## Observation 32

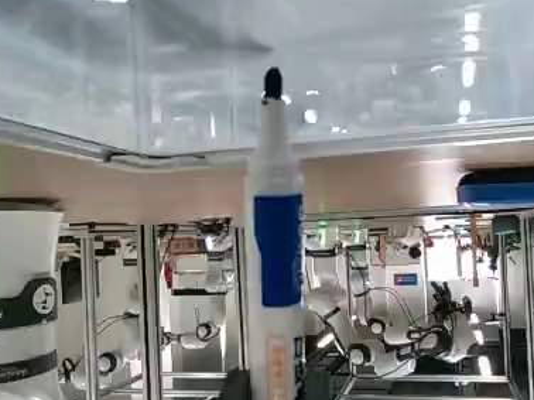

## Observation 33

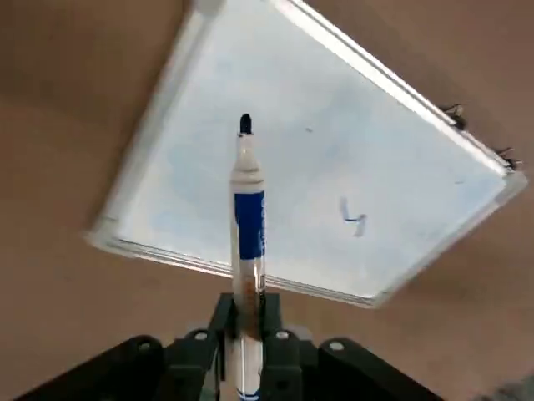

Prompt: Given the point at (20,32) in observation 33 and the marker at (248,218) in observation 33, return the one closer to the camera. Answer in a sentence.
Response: Out of the point at (20,32) in observation 33 and the marker at (248,218) in observation 33, closest to the camera is the marker at (248,218) in observation 33.

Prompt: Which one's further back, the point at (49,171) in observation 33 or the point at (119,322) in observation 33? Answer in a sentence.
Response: When the point at (49,171) in observation 33 and the point at (119,322) in observation 33 are compared by camera distance, the farther is the point at (119,322) in observation 33.

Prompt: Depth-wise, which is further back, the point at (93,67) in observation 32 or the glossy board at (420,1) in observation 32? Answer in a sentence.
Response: In terms of distance to the camera, between the point at (93,67) in observation 32 and the glossy board at (420,1) in observation 32 the larger belongs to the point at (93,67) in observation 32.

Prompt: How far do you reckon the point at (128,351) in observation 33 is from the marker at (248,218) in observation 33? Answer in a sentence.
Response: The straight-line distance between the point at (128,351) in observation 33 and the marker at (248,218) in observation 33 is 60 millimetres.

